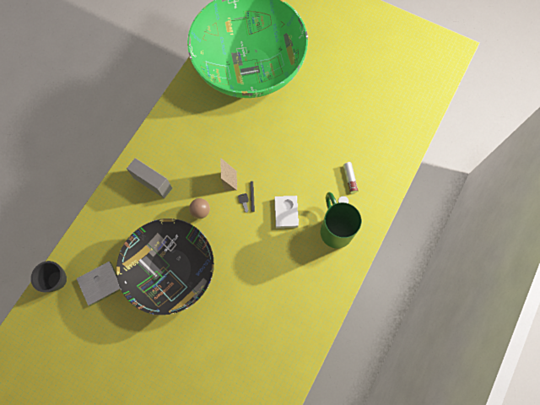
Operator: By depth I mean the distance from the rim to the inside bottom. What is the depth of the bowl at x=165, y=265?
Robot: roughly 4.6 cm
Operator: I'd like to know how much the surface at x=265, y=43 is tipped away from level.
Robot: roughly 32 degrees
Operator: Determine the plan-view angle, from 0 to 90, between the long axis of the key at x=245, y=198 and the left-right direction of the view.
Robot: roughly 76 degrees
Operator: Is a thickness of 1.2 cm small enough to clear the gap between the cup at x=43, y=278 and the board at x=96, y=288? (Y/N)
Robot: Y
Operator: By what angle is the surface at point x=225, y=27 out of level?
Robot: roughly 44 degrees
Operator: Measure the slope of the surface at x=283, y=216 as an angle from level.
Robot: roughly 0 degrees
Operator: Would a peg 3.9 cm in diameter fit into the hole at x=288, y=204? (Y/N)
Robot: N
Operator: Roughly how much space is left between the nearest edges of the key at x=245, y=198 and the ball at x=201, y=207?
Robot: roughly 6.3 cm
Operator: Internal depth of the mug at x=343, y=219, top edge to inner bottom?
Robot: roughly 9.0 cm
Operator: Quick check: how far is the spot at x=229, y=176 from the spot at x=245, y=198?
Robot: roughly 5.7 cm
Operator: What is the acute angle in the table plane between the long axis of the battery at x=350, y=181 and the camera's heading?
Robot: roughly 10 degrees
